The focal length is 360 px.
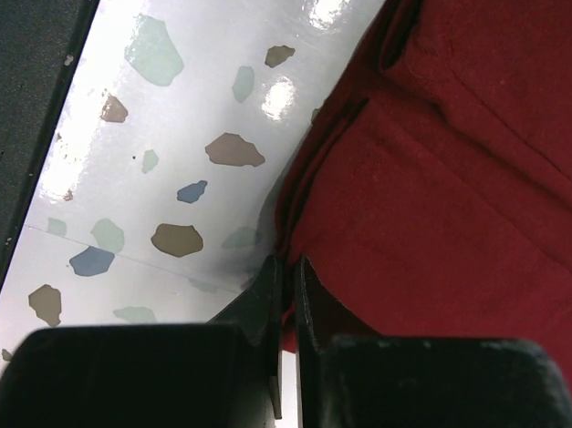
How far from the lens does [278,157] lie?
13.4 centimetres

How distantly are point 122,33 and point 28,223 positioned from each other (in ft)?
0.235

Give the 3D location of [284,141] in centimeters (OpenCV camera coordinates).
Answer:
(-0.1, -2.6, 13.2)

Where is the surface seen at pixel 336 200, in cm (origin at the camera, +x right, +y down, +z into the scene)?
(2.0, -0.5, 14.2)

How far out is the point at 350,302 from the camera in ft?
0.539

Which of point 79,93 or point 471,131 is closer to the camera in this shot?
point 79,93

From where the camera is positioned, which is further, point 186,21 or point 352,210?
point 352,210

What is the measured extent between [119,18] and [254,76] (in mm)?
42

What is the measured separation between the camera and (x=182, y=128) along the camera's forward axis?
0.123 meters

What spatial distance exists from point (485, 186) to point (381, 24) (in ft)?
0.271

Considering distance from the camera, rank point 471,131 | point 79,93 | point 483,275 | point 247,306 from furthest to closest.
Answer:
1. point 483,275
2. point 471,131
3. point 79,93
4. point 247,306

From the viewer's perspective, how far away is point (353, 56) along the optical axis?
4.94 inches

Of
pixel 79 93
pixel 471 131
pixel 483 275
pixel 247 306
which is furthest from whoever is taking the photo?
pixel 483 275

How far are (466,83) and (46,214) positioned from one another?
15.9 cm

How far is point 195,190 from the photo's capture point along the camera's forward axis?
13.2cm

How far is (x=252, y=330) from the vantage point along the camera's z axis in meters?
0.076

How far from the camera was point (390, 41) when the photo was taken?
0.122 meters

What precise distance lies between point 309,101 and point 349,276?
3.02 inches

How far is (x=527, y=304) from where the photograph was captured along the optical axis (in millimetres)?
183

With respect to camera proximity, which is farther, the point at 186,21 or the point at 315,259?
the point at 315,259

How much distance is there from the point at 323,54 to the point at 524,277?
0.147m

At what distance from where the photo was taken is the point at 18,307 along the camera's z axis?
0.135 m

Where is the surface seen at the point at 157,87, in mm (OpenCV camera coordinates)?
(-41, -41, 116)
